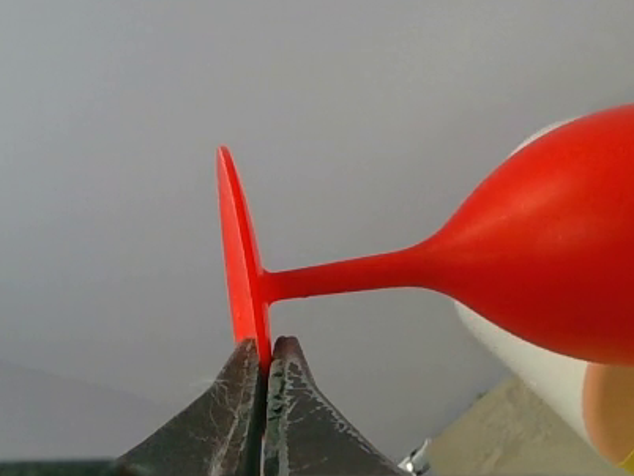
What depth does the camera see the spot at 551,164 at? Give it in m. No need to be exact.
0.17
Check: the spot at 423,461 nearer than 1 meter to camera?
yes
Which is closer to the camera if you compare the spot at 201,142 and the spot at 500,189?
spot at 500,189
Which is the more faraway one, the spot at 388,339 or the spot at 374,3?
spot at 388,339
